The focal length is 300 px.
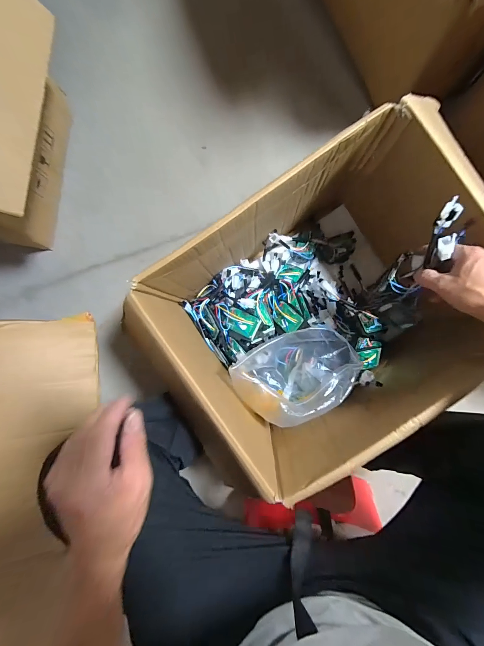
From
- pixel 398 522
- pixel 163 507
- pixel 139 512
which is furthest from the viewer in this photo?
pixel 398 522

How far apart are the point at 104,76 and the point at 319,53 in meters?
0.671

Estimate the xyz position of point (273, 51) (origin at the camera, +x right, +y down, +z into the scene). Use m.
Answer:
(0.103, -0.874, 0.962)

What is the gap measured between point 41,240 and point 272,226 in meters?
0.608

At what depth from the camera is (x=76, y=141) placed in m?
0.801

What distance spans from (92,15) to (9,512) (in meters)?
1.157

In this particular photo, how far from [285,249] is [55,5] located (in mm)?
873

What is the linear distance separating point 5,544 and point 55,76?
102.5 cm

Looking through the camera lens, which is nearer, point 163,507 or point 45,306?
point 163,507

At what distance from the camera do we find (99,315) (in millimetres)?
799

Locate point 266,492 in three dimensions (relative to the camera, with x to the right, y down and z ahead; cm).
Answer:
(3.6, 25.3, 44.6)

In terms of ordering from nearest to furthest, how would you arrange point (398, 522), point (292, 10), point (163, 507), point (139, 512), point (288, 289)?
point (139, 512)
point (163, 507)
point (398, 522)
point (288, 289)
point (292, 10)

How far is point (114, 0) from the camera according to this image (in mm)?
800

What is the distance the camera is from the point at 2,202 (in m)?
0.529

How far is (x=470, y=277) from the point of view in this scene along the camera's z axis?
395mm

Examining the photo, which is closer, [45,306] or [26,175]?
[26,175]

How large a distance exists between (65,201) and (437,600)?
1076 mm

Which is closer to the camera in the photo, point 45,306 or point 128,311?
point 128,311

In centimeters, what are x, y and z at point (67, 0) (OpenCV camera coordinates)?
(-45.5, -84.1, 77.9)

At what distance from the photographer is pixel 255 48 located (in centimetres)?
95.3

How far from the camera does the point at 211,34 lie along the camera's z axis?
2.982 feet

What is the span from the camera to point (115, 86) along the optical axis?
817mm

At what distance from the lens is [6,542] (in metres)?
0.499
